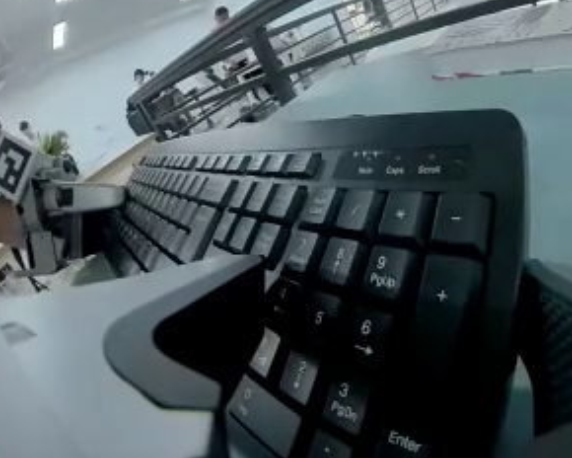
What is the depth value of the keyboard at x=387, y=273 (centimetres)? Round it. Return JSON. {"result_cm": 10}
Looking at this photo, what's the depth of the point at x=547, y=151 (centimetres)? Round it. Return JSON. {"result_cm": 14}
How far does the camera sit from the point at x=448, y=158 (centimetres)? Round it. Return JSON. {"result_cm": 9}
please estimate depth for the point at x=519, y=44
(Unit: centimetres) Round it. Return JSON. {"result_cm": 18}
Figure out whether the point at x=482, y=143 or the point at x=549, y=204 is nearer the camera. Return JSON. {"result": "point at x=482, y=143"}
